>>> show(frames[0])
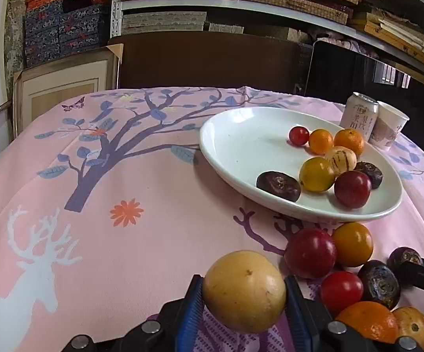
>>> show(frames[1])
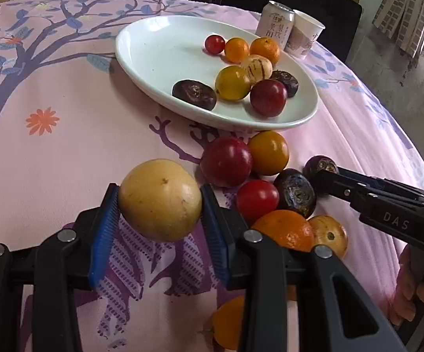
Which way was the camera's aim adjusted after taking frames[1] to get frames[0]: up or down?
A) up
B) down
A)
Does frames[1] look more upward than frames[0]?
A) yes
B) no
B)
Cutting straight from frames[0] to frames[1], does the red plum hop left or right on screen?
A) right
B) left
B)
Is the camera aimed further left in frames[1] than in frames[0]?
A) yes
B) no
B)
